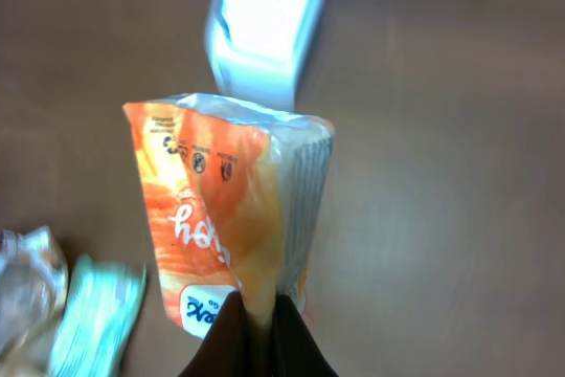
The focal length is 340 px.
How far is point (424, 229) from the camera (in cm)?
30.7
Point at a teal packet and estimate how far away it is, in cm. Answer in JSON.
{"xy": [106, 294], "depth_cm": 32.1}
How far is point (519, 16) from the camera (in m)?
0.327
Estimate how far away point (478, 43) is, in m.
0.329
